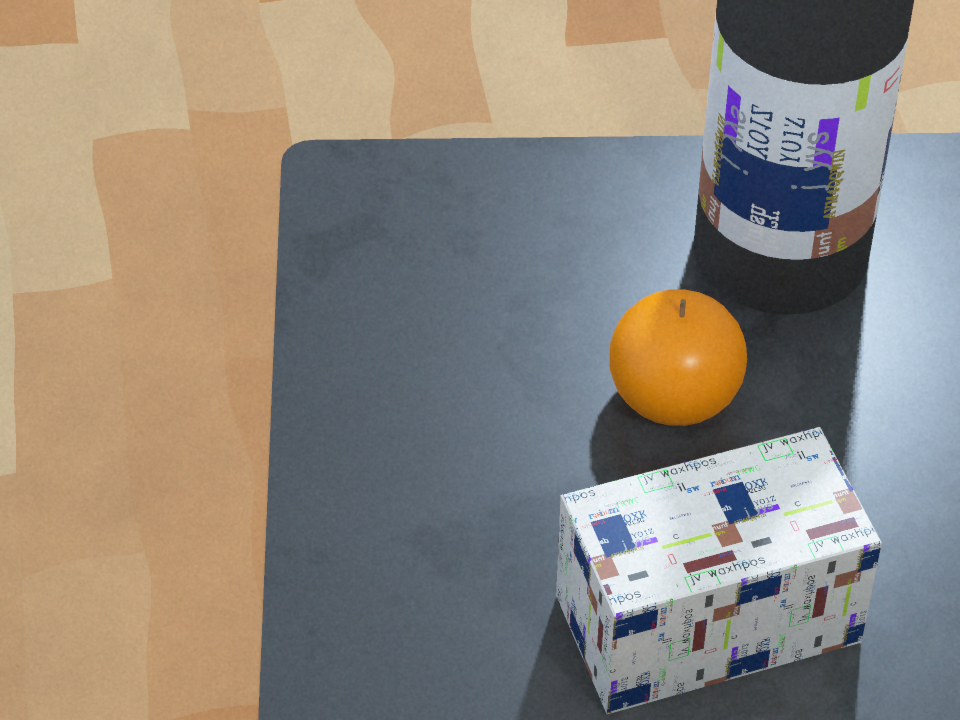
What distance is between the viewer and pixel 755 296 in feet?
4.191

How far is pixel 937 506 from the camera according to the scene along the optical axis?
1207mm

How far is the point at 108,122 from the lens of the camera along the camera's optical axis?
1367mm

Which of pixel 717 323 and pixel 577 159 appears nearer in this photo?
pixel 717 323

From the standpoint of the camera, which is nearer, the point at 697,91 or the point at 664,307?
the point at 664,307

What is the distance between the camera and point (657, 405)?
1.205 metres

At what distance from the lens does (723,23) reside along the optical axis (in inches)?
46.39

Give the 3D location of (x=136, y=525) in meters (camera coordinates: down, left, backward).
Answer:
(0.076, 0.157, -1.198)

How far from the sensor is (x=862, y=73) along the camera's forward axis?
1165 millimetres

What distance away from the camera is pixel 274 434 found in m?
1.233

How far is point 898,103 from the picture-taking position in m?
1.379

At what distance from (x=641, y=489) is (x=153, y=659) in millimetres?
229

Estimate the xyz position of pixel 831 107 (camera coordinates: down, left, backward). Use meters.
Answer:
(-0.113, -0.158, -1.175)

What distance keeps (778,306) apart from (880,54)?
0.535 feet

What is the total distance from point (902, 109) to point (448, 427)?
32.1 cm

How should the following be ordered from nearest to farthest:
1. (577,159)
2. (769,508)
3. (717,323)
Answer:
(769,508)
(717,323)
(577,159)

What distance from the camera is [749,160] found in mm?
1213

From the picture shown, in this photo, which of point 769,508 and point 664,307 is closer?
point 769,508

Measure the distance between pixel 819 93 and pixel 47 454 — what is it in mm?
394

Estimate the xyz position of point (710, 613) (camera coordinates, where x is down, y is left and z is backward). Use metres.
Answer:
(0.106, -0.097, -1.098)

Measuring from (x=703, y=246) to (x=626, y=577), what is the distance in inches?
9.94

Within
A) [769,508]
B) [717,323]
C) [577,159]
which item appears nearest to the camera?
[769,508]

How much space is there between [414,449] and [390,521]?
0.142 feet
